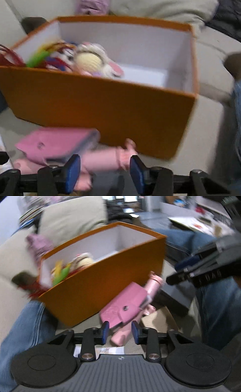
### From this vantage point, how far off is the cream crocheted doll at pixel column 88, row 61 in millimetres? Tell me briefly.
Estimated at 314 millimeters.

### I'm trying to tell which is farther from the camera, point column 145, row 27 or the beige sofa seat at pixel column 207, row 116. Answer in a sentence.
Point column 145, row 27, it's more distant.

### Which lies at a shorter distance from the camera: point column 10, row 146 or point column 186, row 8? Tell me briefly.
Point column 10, row 146, it seems.

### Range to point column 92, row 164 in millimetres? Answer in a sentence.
Its depth is about 208 millimeters.

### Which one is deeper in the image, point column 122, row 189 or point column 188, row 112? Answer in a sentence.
It's point column 122, row 189.

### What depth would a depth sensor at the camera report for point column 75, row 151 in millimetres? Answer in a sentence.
Its depth is about 207 millimeters.

